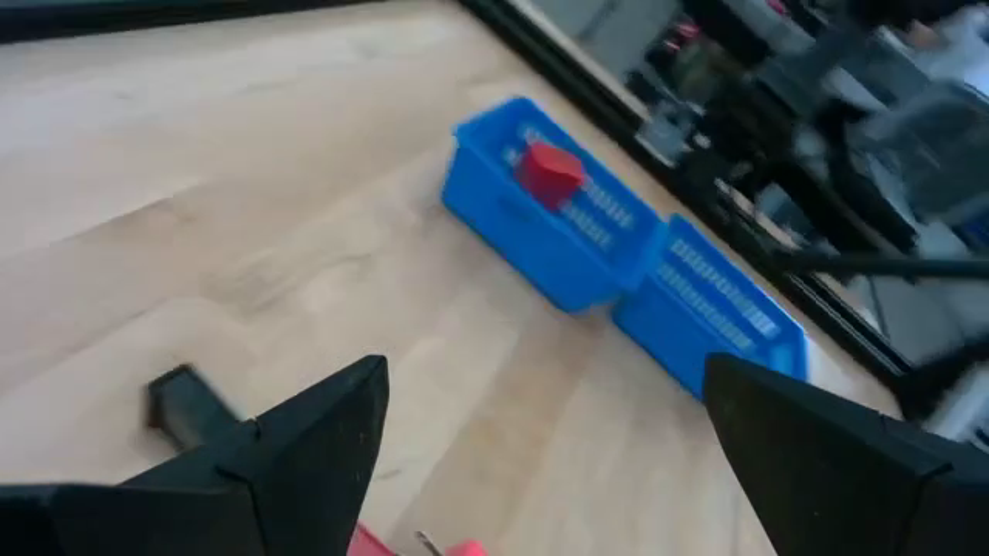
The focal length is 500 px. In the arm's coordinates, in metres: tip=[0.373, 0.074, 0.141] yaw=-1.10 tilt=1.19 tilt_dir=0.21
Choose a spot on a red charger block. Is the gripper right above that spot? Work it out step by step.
Red charger block: at (550, 169)
Spot straight below the gripper: (328, 543)
Offset right in the image ≈ 0.077 m
Offset up in the image ≈ 0.232 m
Image right, in the arm's axes = (cos(yaw), sin(yaw)) = (cos(-1.10), sin(-1.10)) = (0.454, -0.891)
Image up, in the arm's axes = (-sin(yaw), cos(yaw)) = (0.891, 0.454)
Move = offset right · image right + offset up · image up = 0.077 · (0.454, -0.891) + 0.232 · (0.891, 0.454) = (0.242, 0.037) m
New position = tip + move = (0.373, 0.074) + (0.242, 0.037) = (0.615, 0.111) m
Length of the move = √(0.242² + 0.037²) = 0.245 m
Lined up (within 0.02 m)? 0.245 ≥ 0.02, so no
